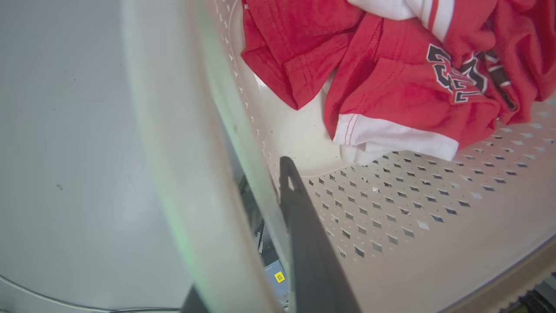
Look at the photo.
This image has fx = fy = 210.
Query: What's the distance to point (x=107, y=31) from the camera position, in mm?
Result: 362
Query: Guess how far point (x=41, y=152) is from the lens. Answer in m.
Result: 0.388
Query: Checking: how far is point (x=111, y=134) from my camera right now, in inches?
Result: 15.9
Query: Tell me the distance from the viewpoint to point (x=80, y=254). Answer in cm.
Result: 46.9
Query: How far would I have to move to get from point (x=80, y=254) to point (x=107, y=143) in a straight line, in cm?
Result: 29.0
